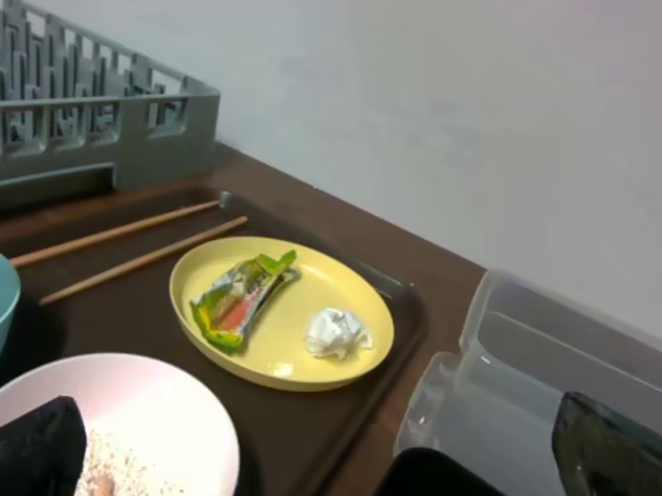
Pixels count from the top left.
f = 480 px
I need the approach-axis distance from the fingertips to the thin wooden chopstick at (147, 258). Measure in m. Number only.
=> 0.302
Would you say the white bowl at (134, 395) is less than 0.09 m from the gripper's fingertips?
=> no
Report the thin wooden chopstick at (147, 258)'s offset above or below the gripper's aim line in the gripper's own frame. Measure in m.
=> down by 0.095
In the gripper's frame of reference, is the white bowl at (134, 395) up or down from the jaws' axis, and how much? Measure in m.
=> down by 0.100
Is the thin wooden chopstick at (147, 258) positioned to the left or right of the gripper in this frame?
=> left
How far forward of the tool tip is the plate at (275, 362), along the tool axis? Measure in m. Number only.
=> 0.215
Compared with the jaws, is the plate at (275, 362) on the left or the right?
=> left
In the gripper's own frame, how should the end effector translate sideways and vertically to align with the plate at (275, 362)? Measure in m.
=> left by 0.026, then down by 0.140
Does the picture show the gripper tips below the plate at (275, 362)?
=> yes
